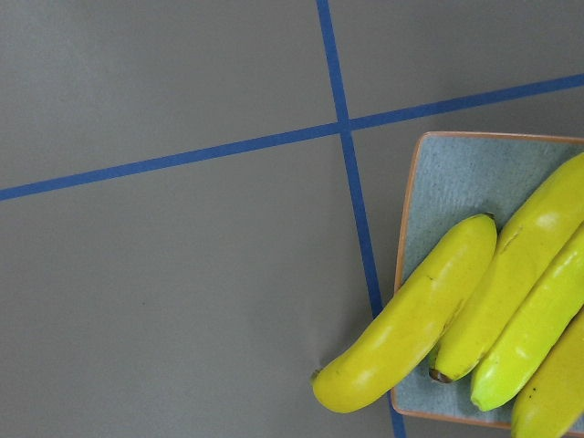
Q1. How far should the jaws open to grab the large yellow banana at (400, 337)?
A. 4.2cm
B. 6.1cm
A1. A. 4.2cm

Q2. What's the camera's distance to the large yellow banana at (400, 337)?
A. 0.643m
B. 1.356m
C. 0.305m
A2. C. 0.305m

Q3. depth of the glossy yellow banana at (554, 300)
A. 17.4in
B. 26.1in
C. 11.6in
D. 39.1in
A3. C. 11.6in

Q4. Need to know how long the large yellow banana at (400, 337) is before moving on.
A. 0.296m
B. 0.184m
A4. B. 0.184m

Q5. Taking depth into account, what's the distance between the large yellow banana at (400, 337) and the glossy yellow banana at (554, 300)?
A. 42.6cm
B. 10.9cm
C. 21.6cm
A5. B. 10.9cm

